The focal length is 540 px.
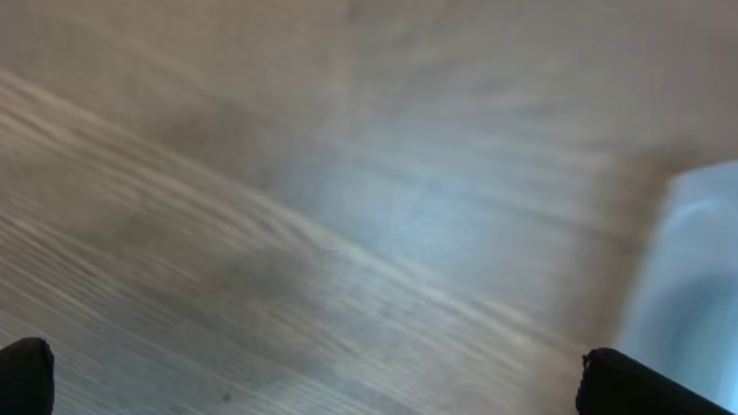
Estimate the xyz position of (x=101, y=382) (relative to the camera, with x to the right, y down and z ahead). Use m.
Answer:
(-0.142, 0.093, 0.277)

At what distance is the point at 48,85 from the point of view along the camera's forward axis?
0.275 m

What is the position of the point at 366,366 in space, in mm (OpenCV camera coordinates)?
(-2, 87, 302)

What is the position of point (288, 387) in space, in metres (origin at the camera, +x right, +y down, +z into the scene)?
(-0.044, 0.098, 0.294)

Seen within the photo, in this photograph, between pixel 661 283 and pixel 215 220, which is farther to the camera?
pixel 661 283

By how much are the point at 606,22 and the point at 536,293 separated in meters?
0.169

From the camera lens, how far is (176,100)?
0.287 meters

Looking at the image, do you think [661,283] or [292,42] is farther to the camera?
[661,283]

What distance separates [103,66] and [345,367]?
213 millimetres

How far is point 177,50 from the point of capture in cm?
28.8

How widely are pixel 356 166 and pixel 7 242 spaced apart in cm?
19.2

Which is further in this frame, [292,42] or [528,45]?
[528,45]

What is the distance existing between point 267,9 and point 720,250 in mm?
304

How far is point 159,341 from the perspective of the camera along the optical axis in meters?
0.283

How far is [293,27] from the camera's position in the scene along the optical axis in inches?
11.78

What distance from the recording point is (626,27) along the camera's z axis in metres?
0.335

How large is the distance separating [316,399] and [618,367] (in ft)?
0.760

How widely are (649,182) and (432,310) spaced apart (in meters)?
0.153

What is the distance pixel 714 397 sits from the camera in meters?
0.333

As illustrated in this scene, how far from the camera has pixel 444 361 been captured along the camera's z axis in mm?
310

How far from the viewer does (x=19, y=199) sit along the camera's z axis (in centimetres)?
27.1
